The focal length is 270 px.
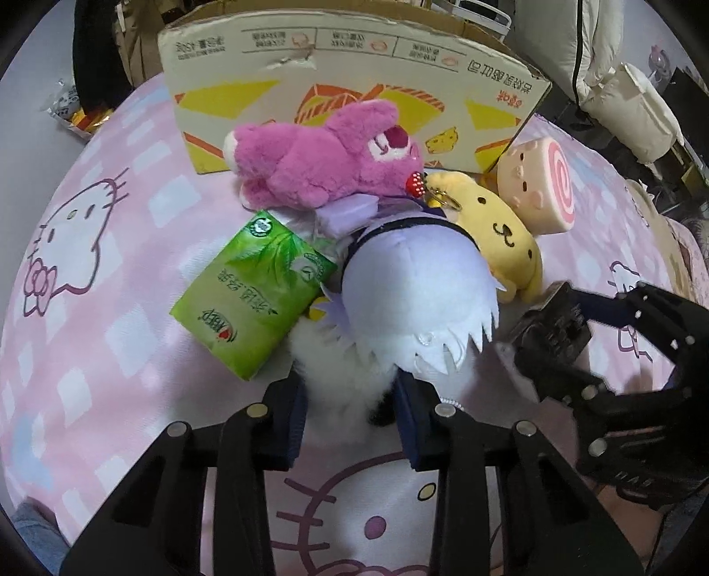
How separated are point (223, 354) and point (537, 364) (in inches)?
5.96

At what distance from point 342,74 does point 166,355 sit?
0.180m

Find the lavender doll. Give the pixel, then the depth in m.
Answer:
(416, 301), 0.092 m

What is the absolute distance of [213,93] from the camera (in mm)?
106

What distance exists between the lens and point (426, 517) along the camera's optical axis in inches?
4.32

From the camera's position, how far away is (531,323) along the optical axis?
0.409ft

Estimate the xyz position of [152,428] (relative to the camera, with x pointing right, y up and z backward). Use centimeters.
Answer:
(-11.0, -7.7, -10.7)

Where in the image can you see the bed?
[111, 265]

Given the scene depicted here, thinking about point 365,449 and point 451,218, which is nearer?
point 365,449

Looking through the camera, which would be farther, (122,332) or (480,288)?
(122,332)

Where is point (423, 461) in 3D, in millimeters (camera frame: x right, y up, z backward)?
(21, -49, -64)

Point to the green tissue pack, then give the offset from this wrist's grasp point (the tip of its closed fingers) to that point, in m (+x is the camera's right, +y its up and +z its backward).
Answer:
(252, 301), offset (-0.045, 0.029, 0.011)

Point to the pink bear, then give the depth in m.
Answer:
(324, 159), 0.121 m

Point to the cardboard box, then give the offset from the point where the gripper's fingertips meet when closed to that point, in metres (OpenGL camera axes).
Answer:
(354, 67), offset (0.002, 0.151, 0.022)

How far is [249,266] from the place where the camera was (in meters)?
0.124

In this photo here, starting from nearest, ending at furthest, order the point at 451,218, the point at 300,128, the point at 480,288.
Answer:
1. the point at 480,288
2. the point at 300,128
3. the point at 451,218

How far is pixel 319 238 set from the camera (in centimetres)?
13.2

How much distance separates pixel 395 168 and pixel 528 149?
11.5 cm

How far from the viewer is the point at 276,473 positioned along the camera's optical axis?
11.2cm

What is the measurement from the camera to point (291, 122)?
0.140 metres

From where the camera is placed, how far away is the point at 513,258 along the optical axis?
5.78 inches

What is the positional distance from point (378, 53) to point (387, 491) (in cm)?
22.8
